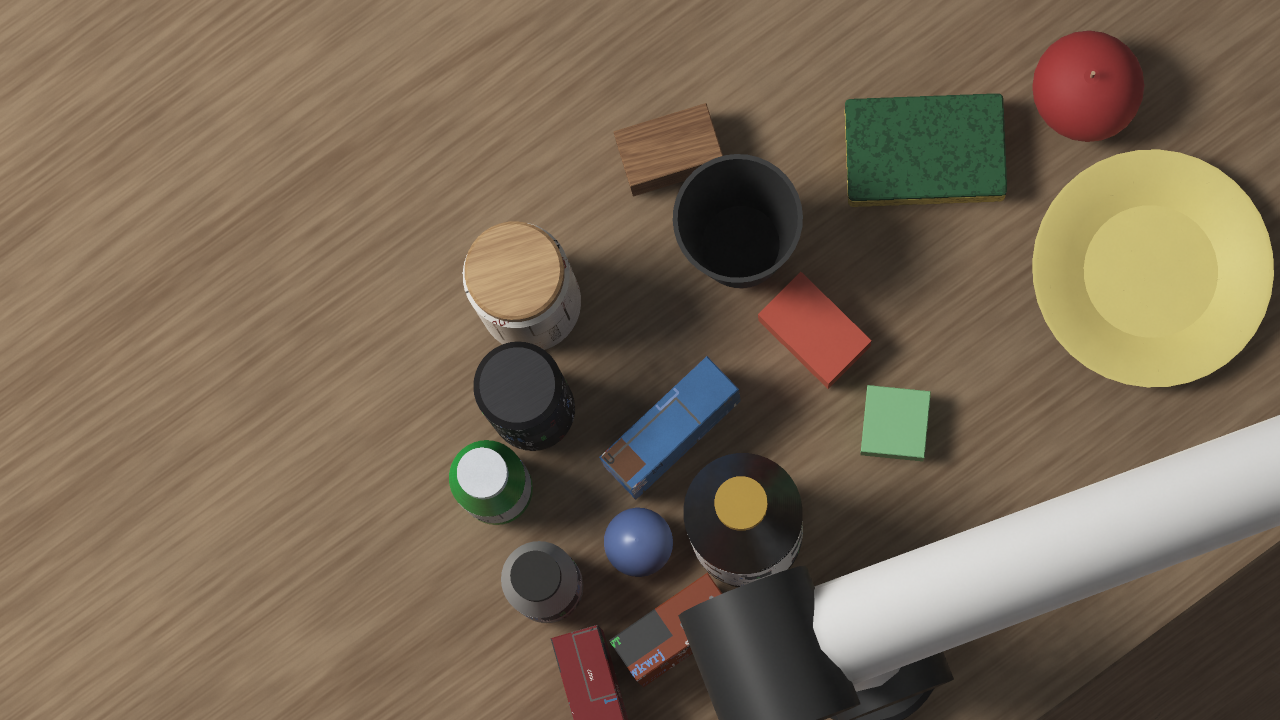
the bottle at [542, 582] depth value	2.28 m
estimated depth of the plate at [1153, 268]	2.39 m
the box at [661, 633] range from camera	2.28 m
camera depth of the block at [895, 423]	2.36 m
